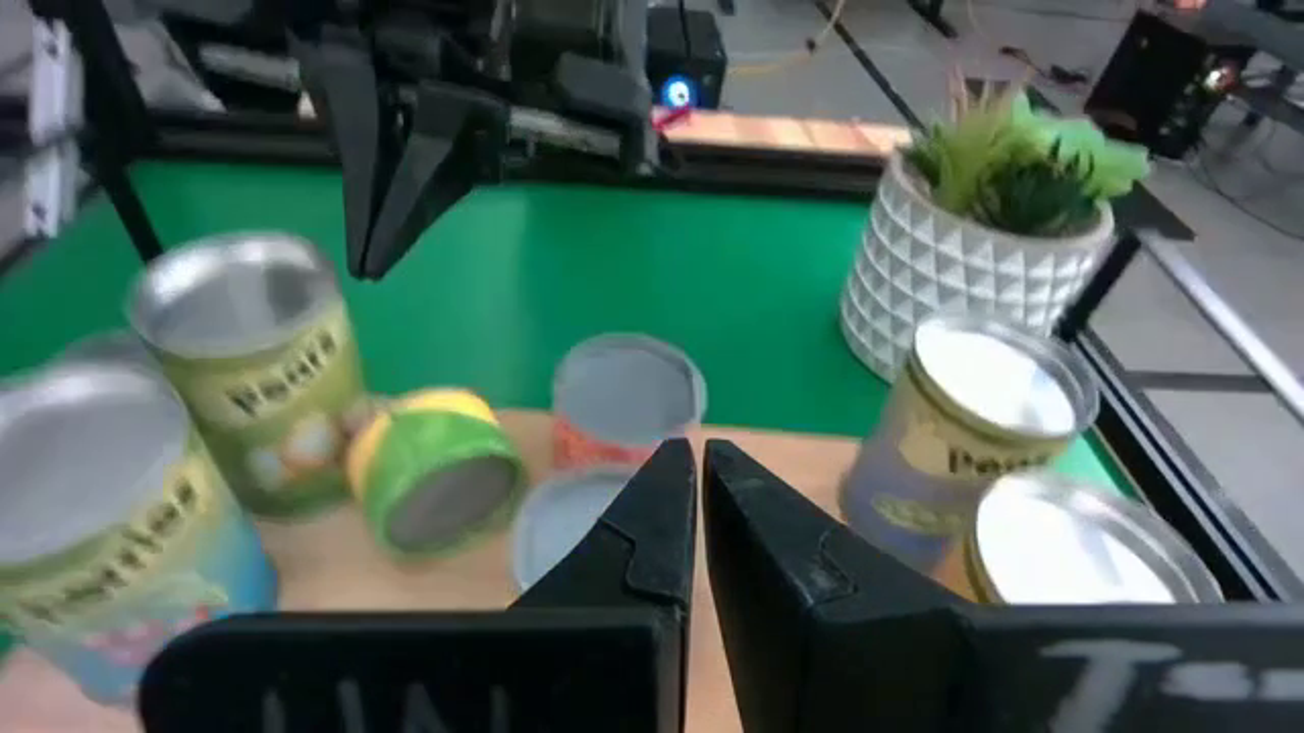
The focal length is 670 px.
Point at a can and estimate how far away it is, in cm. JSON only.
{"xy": [237, 314], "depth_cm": 23.3}
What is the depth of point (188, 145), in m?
0.55
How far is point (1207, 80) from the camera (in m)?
2.70
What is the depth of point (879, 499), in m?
0.28
